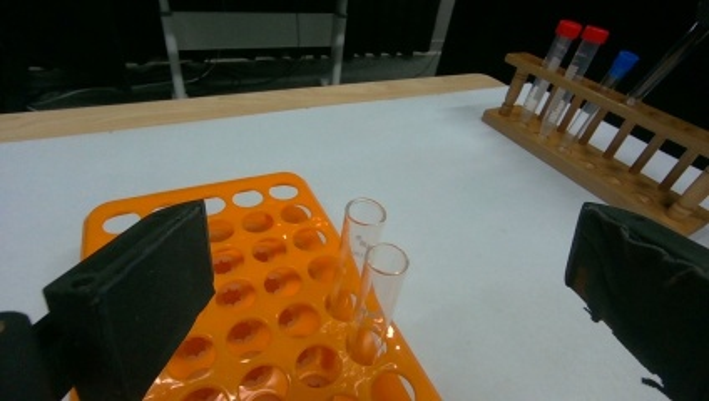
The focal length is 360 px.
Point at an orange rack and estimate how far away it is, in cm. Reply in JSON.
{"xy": [261, 353], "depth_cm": 14.9}
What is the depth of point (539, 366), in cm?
21.3
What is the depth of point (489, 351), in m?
0.217
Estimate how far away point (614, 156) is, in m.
0.431
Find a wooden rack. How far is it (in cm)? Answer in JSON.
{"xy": [616, 181], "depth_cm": 36.6}
